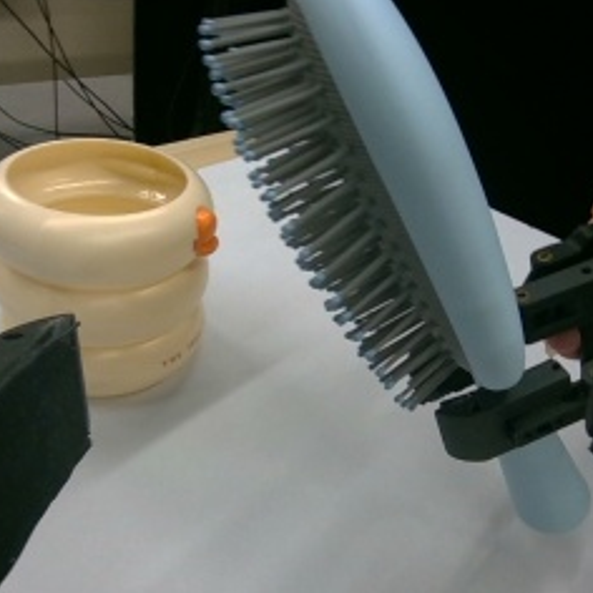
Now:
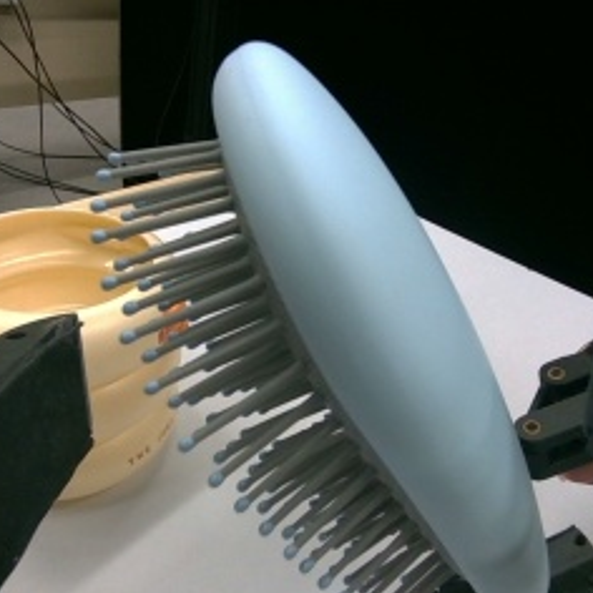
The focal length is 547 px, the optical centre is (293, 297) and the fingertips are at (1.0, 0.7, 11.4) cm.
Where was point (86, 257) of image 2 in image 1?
[123, 187]
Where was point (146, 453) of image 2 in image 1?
[178, 358]
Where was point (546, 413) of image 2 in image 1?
[535, 285]
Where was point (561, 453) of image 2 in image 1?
[547, 317]
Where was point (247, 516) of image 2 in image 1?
[277, 407]
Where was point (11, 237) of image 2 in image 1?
[59, 165]
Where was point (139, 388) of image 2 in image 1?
[173, 296]
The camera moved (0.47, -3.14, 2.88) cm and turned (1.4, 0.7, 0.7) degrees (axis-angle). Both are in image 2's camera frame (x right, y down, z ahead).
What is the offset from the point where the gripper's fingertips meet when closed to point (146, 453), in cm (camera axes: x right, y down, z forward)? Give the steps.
Match in image 1: (178, 358)
Lens distortion: small
Corrected for the turn = (178, 358) rotated by (-1.4, -0.7, -0.7) degrees = (171, 373)
Shift in y = 373 - 453 = -80 px
Pixels from centre = 373 - 297 = 76 px
Depth = (focal length * move down - pixels from centre * move ahead) / shift = (547 * (-3.14) - 76 * 2.88) / (-80) = (-1717.58 - 218.88) / (-80) = -1936.46 / (-80) = 24.2 cm
Right of the camera = (x - centre x) * depth / focal length = (146 - 293) * 24.2 / 547 = -6.5 cm
Down from the camera = (y - centre y) * depth / focal length = (453 - 297) * 24.2 / 547 = 6.9 cm
From the fingertips = (right, down, depth) - fingertips = (-6.5, 6.9, 24.2) - (1.0, 0.7, 11.4) = (-7.5, 6.2, 12.8) cm
Between the fingers? no
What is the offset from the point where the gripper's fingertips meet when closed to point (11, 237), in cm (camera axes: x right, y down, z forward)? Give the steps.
Match in image 1: (59, 165)
Lens distortion: small
Corrected for the turn = (59, 165) rotated by (-1.4, -0.7, -0.7) degrees = (51, 181)
Shift in y = 181 - 237 = -56 px
Pixels from centre = 181 - 297 = -116 px
Depth = (focal length * move down - pixels from centre * move ahead) / shift = (547 * (-3.14) - (-116) * 2.88) / (-56) = (-1717.58 - (-334.08)) / (-56) = -1383.5 / (-56) = 24.7 cm
Right of the camera = (x - centre x) * depth / focal length = (11 - 293) * 24.7 / 547 = -12.7 cm
Down from the camera = (y - centre y) * depth / focal length = (237 - 297) * 24.7 / 547 = -2.7 cm
From the fingertips = (right, down, depth) - fingertips = (-12.7, -2.7, 24.7) - (1.0, 0.7, 11.4) = (-13.7, -3.4, 13.3) cm
Between the fingers? no
